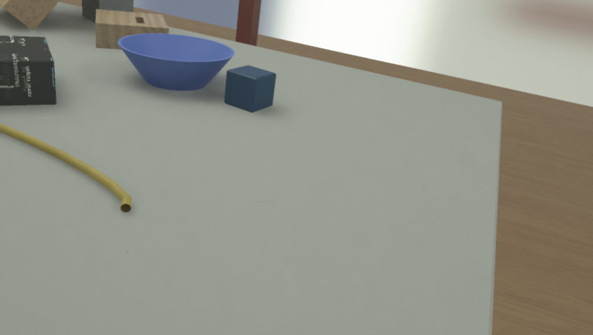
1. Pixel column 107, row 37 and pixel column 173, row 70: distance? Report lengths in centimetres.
17 cm.
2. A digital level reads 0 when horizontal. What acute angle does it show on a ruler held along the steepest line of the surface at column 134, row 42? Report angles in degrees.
55 degrees.
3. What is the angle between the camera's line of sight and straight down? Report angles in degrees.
65 degrees.
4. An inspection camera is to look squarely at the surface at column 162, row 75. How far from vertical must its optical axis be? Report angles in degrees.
54 degrees.
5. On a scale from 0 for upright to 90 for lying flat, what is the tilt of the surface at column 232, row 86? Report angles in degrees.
0 degrees.
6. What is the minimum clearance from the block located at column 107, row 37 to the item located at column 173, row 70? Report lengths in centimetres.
6 cm.
